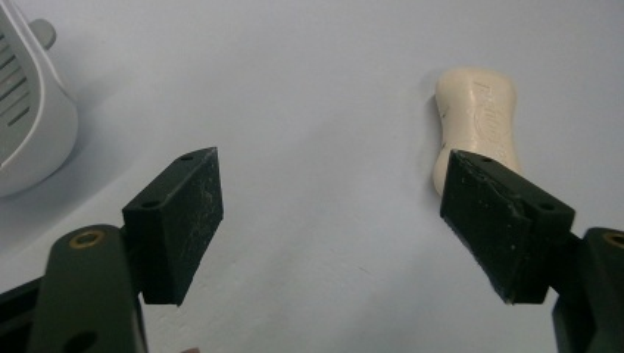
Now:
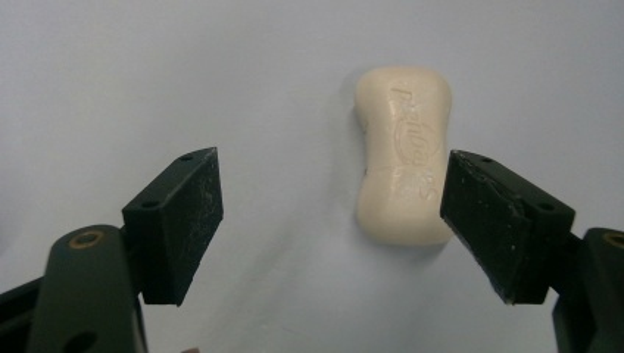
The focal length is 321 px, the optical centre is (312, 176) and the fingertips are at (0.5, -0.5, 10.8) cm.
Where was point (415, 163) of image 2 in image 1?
[491, 140]
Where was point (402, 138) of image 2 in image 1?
[481, 120]
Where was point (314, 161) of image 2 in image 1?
[395, 135]
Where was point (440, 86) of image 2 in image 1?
[511, 85]
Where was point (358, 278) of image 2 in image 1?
[426, 236]
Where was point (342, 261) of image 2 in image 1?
[414, 220]
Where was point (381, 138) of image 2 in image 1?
[462, 119]
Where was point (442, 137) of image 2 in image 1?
[510, 124]
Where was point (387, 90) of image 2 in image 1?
[469, 82]
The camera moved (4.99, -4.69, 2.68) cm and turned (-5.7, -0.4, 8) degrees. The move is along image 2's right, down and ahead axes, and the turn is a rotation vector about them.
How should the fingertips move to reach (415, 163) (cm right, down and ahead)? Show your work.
Same point in image 1: (491, 140)
Lens distortion: small
With the camera's turn undone = (491, 140) rotated by (5.7, 0.4, -8) degrees = (488, 82)
Shift in y = 82 - 163 = -81 px
Pixels from centre = 82 - 176 = -94 px
Depth = (focal length * move down - pixels from centre * move ahead) / shift = (321 * (-4.69) - (-94) * 2.68) / (-81) = (-1505.49 - (-251.92)) / (-81) = -1253.57 / (-81) = 15.5 cm
Right of the camera = (x - centre x) * depth / focal length = (415 - 312) * 15.5 / 321 = 5.0 cm
Down from the camera = (y - centre y) * depth / focal length = (163 - 176) * 15.5 / 321 = -0.6 cm
From the fingertips = (right, down, depth) - fingertips = (5.0, -0.6, 15.5) - (0.5, -0.5, 10.8) = (4.5, -0.1, 4.7) cm
Would closing now pinch that exact spot? no
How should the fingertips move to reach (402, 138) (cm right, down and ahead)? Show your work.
Same point in image 1: (481, 120)
Lens distortion: small
With the camera's turn undone = (481, 120) rotated by (5.7, 0.4, -8) degrees = (476, 62)
Shift in y = 62 - 138 = -76 px
Pixels from centre = 62 - 176 = -114 px
Depth = (focal length * move down - pixels from centre * move ahead) / shift = (321 * (-4.69) - (-114) * 2.68) / (-76) = (-1505.49 - (-305.52)) / (-76) = -1199.97 / (-76) = 15.8 cm
Right of the camera = (x - centre x) * depth / focal length = (402 - 312) * 15.8 / 321 = 4.4 cm
Down from the camera = (y - centre y) * depth / focal length = (138 - 176) * 15.8 / 321 = -1.9 cm
From the fingertips = (right, down, depth) - fingertips = (4.4, -1.9, 15.8) - (0.5, -0.5, 10.8) = (3.9, -1.4, 5.0) cm
Would closing now pinch that exact spot? no
